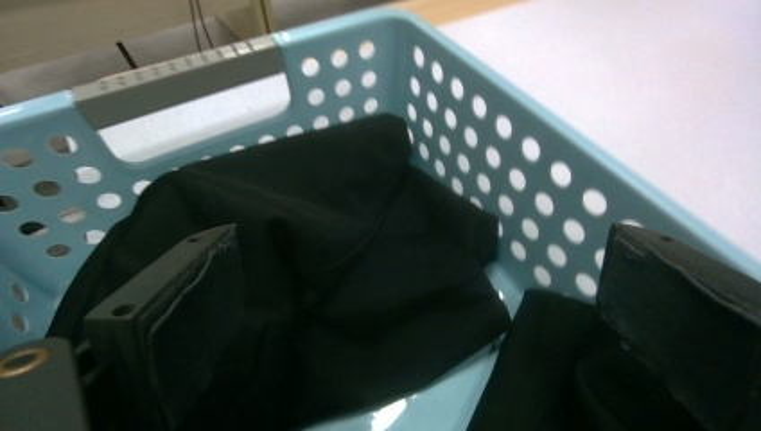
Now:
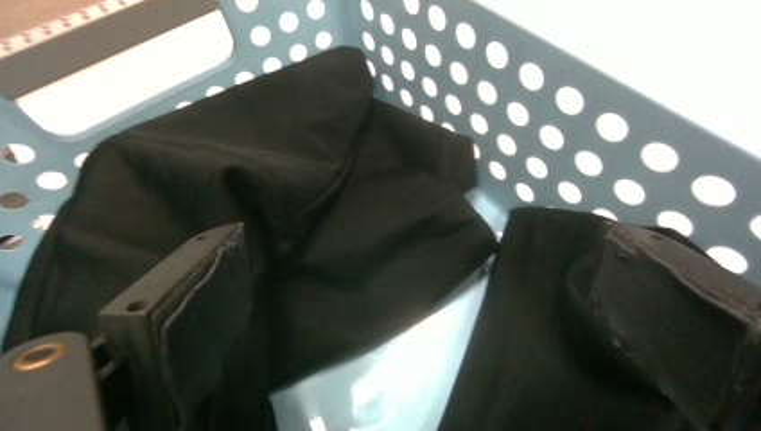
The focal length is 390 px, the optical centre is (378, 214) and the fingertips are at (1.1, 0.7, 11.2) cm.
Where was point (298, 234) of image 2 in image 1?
[325, 287]
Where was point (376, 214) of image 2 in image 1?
[398, 277]
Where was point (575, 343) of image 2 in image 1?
out of view
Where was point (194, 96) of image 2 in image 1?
[248, 142]
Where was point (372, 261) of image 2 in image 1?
[390, 321]
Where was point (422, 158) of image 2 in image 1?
[448, 229]
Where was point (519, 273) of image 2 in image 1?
[529, 354]
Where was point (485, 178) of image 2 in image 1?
[505, 255]
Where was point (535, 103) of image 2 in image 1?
[561, 196]
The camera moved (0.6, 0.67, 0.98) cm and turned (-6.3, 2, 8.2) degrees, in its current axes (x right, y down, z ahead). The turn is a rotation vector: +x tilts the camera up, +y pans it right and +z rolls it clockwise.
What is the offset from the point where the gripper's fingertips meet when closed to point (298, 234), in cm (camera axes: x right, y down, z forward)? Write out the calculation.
Same point in image 1: (325, 287)
Lens distortion: small
Without the rotation = (325, 287) rotated by (6.3, -2, -8.2) degrees = (320, 251)
Disparity in x = 320 − 298 = 22 px
Pixels from centre = 320 − 378 = -58 px
Depth = (focal length × move right − pixels from centre × move ahead) ÷ disparity = (390 × 0.6 − (-58) × 0.98) ÷ 22 = (234 − (-56.84)) ÷ 22 = 290.84 ÷ 22 = 13.2 cm
Right of the camera = (x − centre x) × depth ÷ focal length = (298 − 378) × 13.2 ÷ 390 = -2.7 cm
Down from the camera = (y − centre y) × depth ÷ focal length = (234 − 214) × 13.2 ÷ 390 = 0.7 cm
Offset = (right, down, depth) − fingertips = (-2.7, 0.7, 13.2) − (1.1, 0.7, 11.2) = (-3.8, 0.0, 2.0) cm
Would closing now pinch that exact spot? no
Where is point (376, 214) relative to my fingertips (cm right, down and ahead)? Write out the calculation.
Same point in image 1: (398, 277)
Lens distortion: small
Without the rotation = (398, 277) rotated by (6.3, -2, -8.2) degrees = (390, 231)
Disparity in y = 231 − 214 = 17 px
Pixels from centre = 231 − 214 = 17 px
Depth = (focal length × move down − pixels from centre × move ahead) ÷ disparity = (390 × 0.67 − 17 × 0.98) ÷ 17 = (261.3 − 16.66) ÷ 17 = 244.64 ÷ 17 = 14.4 cm
Right of the camera = (x − centre x) × depth ÷ focal length = (376 − 378) × 14.4 ÷ 390 = -0.1 cm
Down from the camera = (y − centre y) × depth ÷ focal length = (214 − 214) × 14.4 ÷ 390 = 0.0 cm
Offset = (right, down, depth) − fingertips = (-0.1, 0.0, 14.4) − (1.1, 0.7, 11.2) = (-1.2, -0.7, 3.2) cm
Would closing now pinch that exact spot? no
